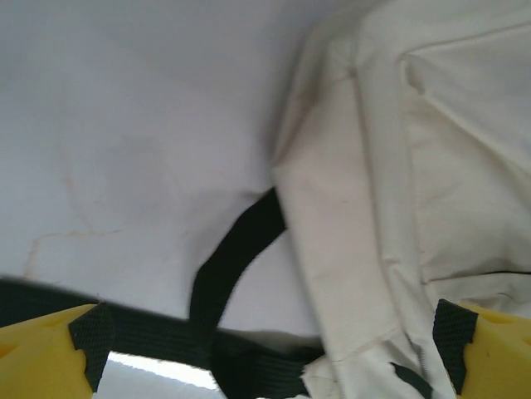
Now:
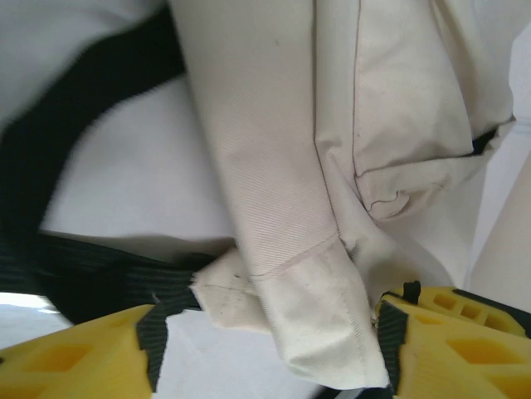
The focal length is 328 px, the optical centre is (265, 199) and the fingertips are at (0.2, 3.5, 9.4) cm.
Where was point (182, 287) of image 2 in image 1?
[294, 375]
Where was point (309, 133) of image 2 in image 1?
[374, 254]
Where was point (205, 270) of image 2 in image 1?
[313, 364]
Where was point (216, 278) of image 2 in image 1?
[321, 371]
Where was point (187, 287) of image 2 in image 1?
[298, 376]
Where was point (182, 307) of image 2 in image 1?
[295, 392]
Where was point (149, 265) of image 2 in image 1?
[272, 355]
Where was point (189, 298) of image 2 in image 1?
[300, 385]
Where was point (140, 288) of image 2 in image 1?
[265, 372]
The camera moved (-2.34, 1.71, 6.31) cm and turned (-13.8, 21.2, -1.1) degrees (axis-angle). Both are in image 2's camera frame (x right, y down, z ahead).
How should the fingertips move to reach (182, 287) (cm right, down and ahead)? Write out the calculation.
Same point in image 1: (294, 375)
Lens distortion: small, but the point shifts too little to triangulate reliably
Depth ≈ 15.9 cm
Right of the camera = (x - centre x) · depth / focal length = (182 - 265) · 15.9 / 328 = -4.0 cm
Down from the camera = (y - centre y) · depth / focal length = (287 - 199) · 15.9 / 328 = 4.3 cm
Offset = (right, down, depth) - fingertips = (-4.0, 4.3, 15.9) - (0.2, 3.5, 9.4) = (-4.2, 0.8, 6.5) cm
Would the fingertips close on that exact spot? no
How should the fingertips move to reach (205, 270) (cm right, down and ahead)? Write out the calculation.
Same point in image 1: (313, 364)
Lens distortion: small
Without the rotation = (313, 364) rotated by (13.8, -21.2, 1.1) degrees = (188, 275)
Disparity in x = 188 - 205 = -17 px
Pixels from centre = 188 - 265 = -77 px
Depth = (focal length · move right - pixels from centre · move ahead) / disparity = (328 · (-2.34) - (-77) · 6.31) / (-17) = (-767.52 - (-485.87)) / (-17) = -281.65 / (-17) = 16.6 cm
Right of the camera = (x - centre x) · depth / focal length = (205 - 265) · 16.6 / 328 = -3.0 cm
Down from the camera = (y - centre y) · depth / focal length = (270 - 199) · 16.6 / 328 = 3.6 cm
Offset = (right, down, depth) - fingertips = (-3.0, 3.6, 16.6) - (0.2, 3.5, 9.4) = (-3.2, 0.1, 7.2) cm
Would the fingertips close on that exact spot? no
